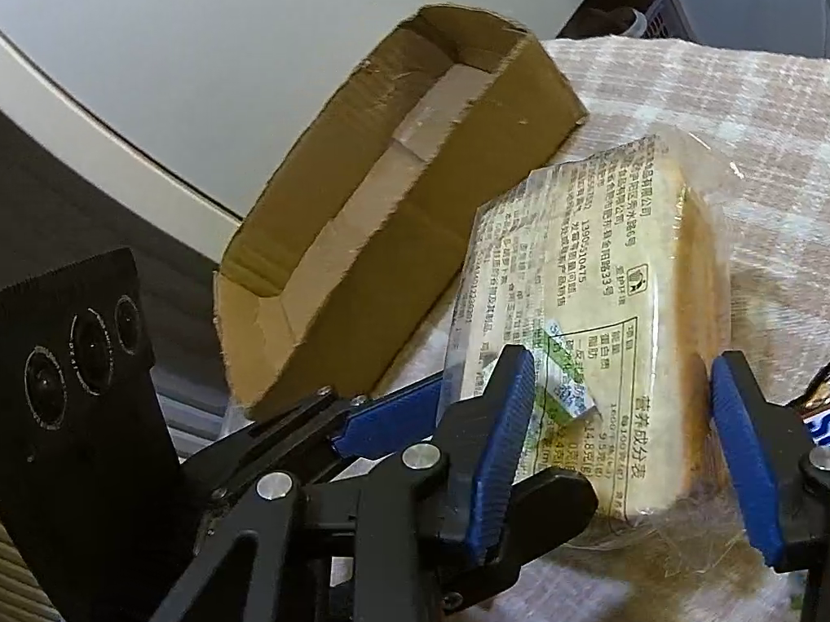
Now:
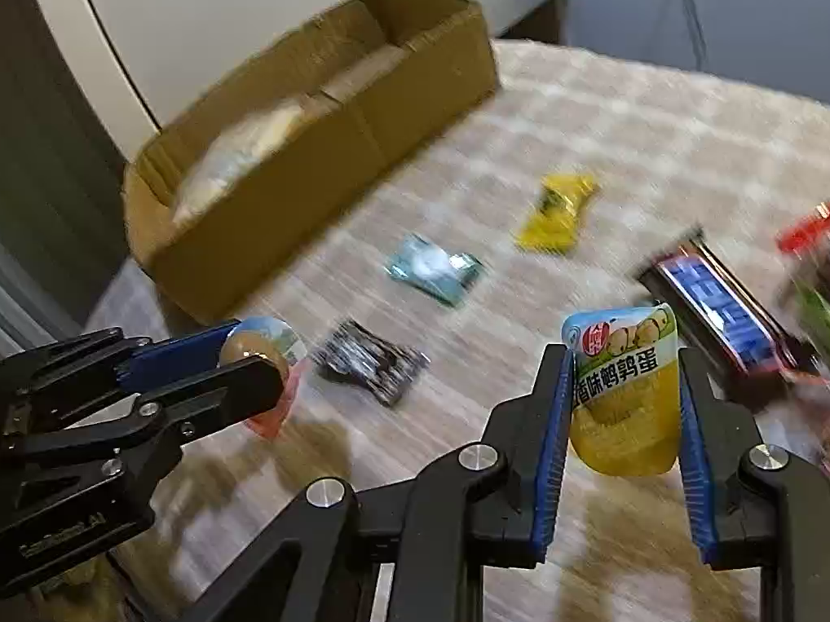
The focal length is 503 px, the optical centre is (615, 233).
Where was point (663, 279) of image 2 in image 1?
hidden
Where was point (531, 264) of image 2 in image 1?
hidden
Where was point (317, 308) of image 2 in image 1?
hidden
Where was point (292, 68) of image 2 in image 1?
[354, 124]
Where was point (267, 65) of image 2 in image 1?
[325, 131]
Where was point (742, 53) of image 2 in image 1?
out of view
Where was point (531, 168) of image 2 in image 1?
hidden
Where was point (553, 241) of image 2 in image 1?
hidden
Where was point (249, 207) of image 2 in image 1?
[331, 342]
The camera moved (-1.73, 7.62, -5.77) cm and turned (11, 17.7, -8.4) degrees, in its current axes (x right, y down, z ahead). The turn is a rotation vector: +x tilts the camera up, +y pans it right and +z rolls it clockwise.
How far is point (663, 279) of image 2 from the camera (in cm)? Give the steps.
Same point in image 1: hidden, so can't triangulate
Depth ≈ 19.5 cm
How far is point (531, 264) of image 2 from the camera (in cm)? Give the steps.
Same point in image 1: hidden, so can't triangulate
Depth ≈ 22.8 cm
